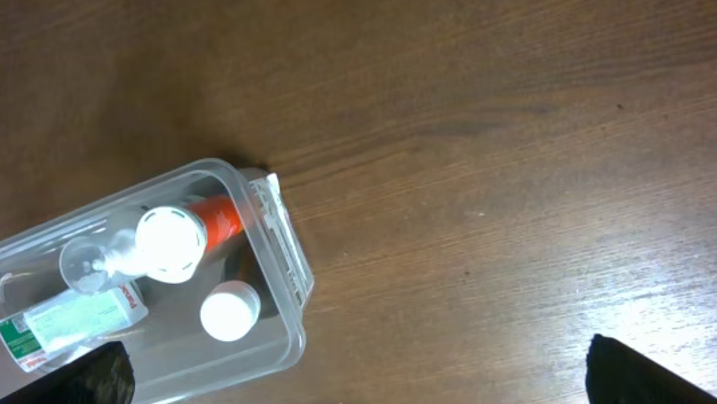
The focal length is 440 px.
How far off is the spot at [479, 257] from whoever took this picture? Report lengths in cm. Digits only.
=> 33.5
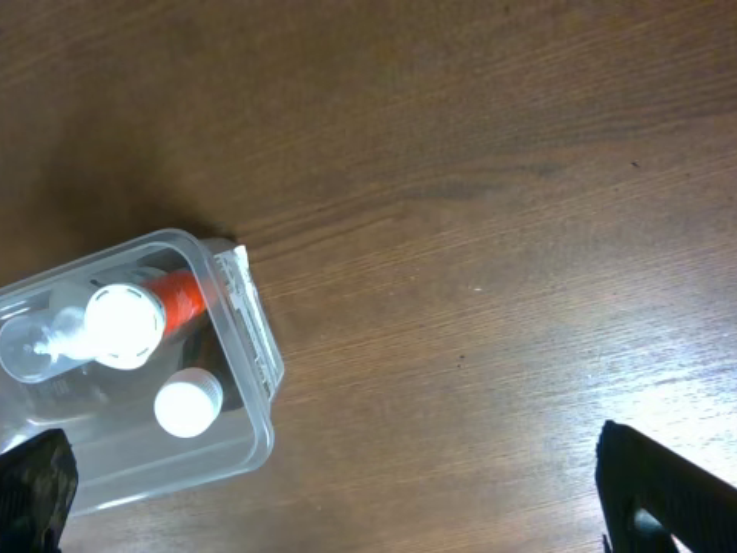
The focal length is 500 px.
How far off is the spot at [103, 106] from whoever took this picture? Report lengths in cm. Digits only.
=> 32.5
